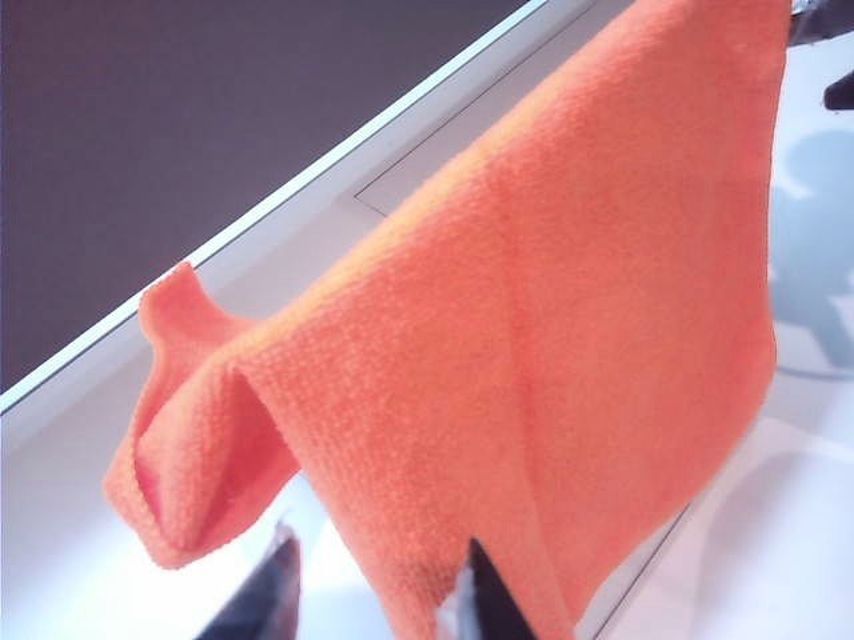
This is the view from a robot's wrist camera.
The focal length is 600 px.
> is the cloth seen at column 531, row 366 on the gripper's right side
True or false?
true
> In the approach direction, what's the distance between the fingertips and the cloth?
9.1 centimetres or so.
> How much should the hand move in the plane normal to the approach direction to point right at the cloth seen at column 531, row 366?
Go 3.7 centimetres to the right and 2.2 centimetres down.
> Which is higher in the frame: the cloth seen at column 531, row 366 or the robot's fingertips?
The cloth seen at column 531, row 366 is higher in the frame.
